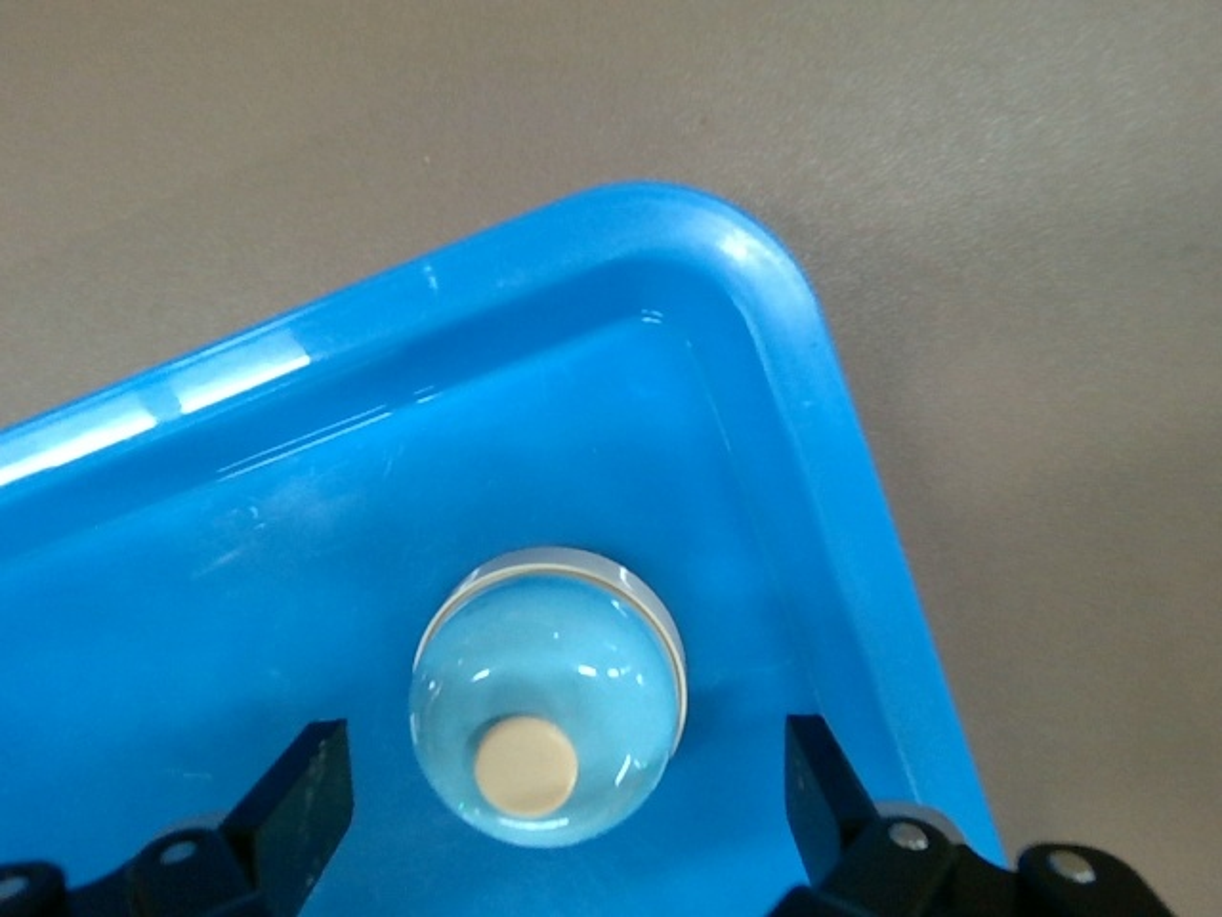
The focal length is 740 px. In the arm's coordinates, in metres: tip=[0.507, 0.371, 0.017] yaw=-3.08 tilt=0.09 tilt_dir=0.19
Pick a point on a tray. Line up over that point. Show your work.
Tray: pixel (239, 530)
Going straight down, the gripper lands at: (566, 730)
Error right in the picture ≈ -0.083 m
Error up in the picture ≈ 0.040 m
Picture right, in the arm's axes = (cos(yaw), sin(yaw)) = (cos(-3.08), sin(-3.08)) = (-0.998, -0.062)
Picture up, in the arm's axes = (-sin(yaw), cos(yaw)) = (0.062, -0.998)
Move = error right × picture right + error up × picture up = -0.083 × (-0.998, -0.062) + 0.040 × (0.062, -0.998) = (0.085, -0.035) m
Target = tip + move = (0.507, 0.371) + (0.085, -0.035) = (0.592, 0.336) m
Distance to move = √(0.085² + (-0.035)²) = 0.092 m
Lined up before moving (within 0.02 m)? 0.092 ≥ 0.02, so no
